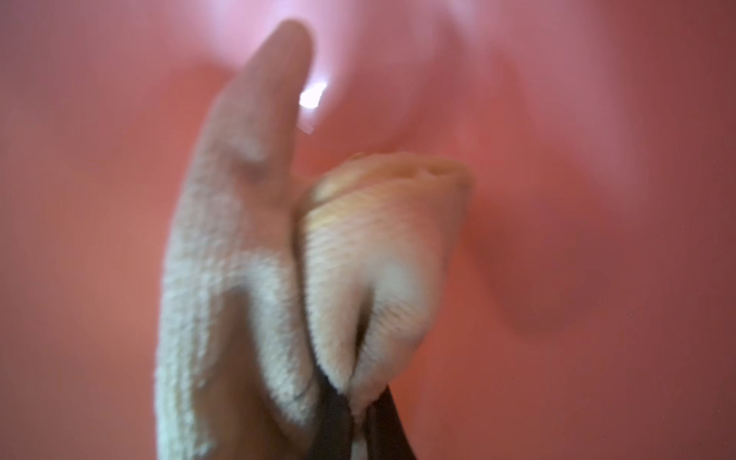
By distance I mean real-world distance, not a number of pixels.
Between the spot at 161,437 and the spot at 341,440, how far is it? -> 1.8 inches
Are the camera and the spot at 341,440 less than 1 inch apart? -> no
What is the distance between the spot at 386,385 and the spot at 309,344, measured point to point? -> 1.0 inches
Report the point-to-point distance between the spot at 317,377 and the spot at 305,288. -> 1.0 inches
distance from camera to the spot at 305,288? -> 3.1 inches
